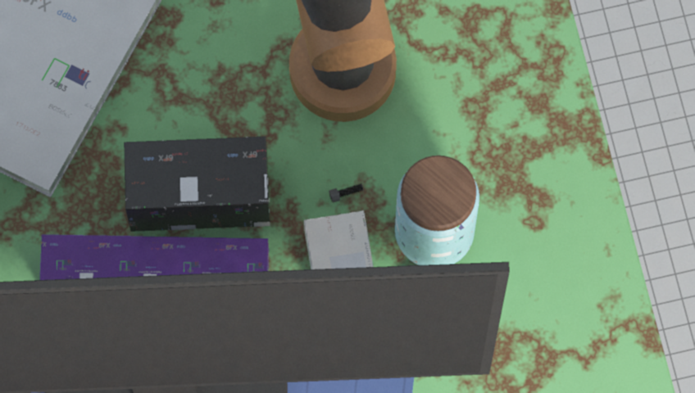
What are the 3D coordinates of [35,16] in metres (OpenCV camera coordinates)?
(-0.290, -0.168, 3.014)

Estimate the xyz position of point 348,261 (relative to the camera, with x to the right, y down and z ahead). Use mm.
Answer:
(1, 59, 2938)

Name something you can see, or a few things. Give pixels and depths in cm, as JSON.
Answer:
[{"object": "box", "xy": [148, 255], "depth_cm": 293.4}, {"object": "bolt", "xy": [343, 191], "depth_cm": 298.3}]

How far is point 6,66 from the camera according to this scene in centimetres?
300.1

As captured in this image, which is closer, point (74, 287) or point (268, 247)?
point (74, 287)

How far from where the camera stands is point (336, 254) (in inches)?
115.73

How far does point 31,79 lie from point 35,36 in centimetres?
4.2

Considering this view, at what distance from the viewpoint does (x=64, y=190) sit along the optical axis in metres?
2.992

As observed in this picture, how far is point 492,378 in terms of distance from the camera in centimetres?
294.3

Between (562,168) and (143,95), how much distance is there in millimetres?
396

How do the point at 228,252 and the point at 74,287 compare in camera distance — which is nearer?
the point at 74,287

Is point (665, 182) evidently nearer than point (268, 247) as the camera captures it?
No

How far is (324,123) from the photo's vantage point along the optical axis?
118.52 inches

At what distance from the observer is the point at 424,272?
2.496 m

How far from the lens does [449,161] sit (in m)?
2.859

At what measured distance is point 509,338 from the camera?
9.691 ft

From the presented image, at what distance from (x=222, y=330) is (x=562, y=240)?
0.459 m

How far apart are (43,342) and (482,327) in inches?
14.20
